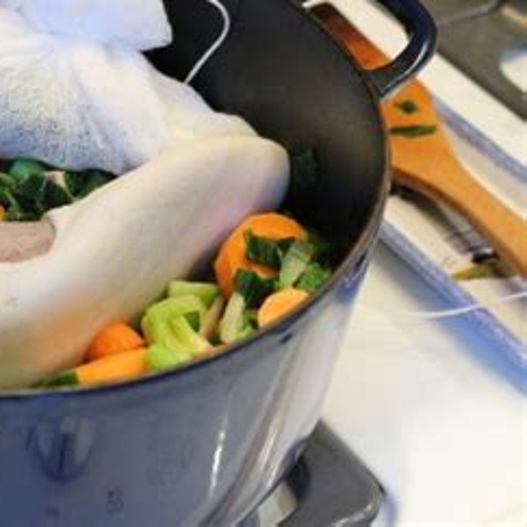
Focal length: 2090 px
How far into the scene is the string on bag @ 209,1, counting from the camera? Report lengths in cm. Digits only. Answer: 79.4
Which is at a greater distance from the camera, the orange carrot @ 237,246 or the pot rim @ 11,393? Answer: orange carrot
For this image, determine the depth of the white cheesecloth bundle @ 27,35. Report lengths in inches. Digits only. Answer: 30.0
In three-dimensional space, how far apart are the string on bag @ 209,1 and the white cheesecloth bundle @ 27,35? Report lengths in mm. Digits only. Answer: 78
